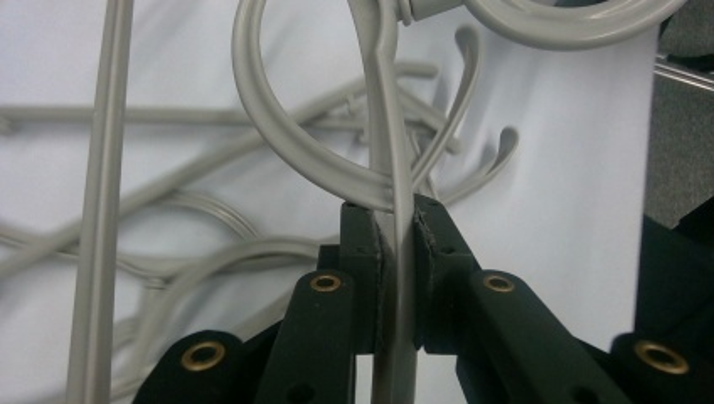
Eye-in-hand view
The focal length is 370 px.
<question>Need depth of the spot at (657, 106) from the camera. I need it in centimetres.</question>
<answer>Maybe 111.6 cm.</answer>
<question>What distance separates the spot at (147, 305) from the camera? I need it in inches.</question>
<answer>Looks like 8.0 in.</answer>
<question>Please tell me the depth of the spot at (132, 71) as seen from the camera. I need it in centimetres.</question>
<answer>Estimated at 26.5 cm.</answer>
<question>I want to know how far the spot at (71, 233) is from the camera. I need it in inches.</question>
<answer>Estimated at 8.4 in.</answer>
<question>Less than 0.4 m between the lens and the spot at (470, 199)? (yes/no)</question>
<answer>Yes</answer>
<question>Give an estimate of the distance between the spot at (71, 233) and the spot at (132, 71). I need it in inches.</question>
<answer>The distance is about 4.9 in.</answer>
